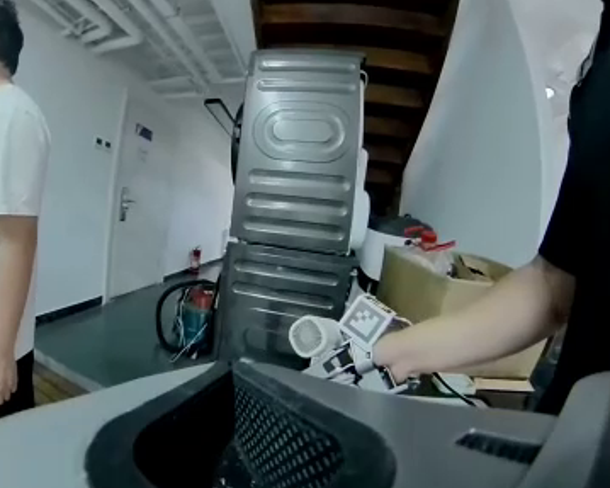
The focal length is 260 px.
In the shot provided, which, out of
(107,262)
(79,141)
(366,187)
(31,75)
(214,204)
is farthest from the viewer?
(214,204)

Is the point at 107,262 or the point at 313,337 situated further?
the point at 107,262

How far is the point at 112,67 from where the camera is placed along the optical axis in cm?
155.1

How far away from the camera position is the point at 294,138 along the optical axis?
990 mm

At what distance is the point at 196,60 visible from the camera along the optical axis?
1874 mm

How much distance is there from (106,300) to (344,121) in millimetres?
2430

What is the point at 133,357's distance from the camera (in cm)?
131.6

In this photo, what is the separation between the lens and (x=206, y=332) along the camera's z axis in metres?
1.515

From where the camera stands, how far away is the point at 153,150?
7.841 ft

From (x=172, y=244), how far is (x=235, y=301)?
2.510 m

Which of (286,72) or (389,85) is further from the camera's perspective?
(389,85)

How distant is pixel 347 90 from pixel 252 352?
115.2 cm

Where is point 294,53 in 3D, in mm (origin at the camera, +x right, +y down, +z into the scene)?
(0, -805, 961)

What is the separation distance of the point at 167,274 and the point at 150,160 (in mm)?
1521

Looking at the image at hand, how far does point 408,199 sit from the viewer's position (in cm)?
256.1

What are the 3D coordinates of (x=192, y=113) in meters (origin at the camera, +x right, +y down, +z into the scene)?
(-1.485, -1.868, 3.118)

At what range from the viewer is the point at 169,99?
2519 millimetres

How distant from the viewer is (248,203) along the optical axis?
1005 millimetres

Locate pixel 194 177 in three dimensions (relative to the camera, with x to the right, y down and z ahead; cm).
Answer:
(-157.2, -98.4, 343.1)

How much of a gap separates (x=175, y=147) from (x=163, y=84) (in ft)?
2.808

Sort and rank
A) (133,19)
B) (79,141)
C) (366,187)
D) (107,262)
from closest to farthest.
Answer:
(133,19) → (79,141) → (107,262) → (366,187)

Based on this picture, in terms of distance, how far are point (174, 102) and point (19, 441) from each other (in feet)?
11.478
